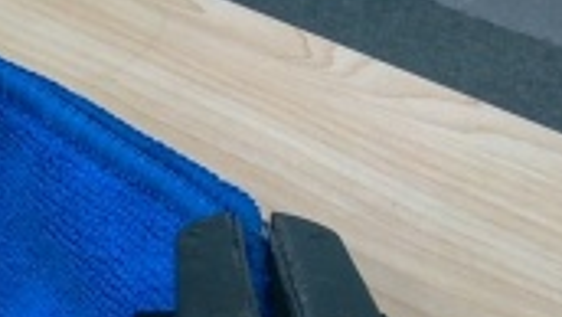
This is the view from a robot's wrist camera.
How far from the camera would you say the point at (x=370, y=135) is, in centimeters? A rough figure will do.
Approximately 34 cm
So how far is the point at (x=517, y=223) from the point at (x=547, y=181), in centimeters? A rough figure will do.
Approximately 3 cm
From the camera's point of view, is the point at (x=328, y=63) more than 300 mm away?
Yes
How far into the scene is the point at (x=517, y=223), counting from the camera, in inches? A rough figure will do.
Approximately 12 in
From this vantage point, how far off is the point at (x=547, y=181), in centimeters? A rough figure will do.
Approximately 32 cm
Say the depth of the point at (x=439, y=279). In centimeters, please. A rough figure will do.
Approximately 28 cm
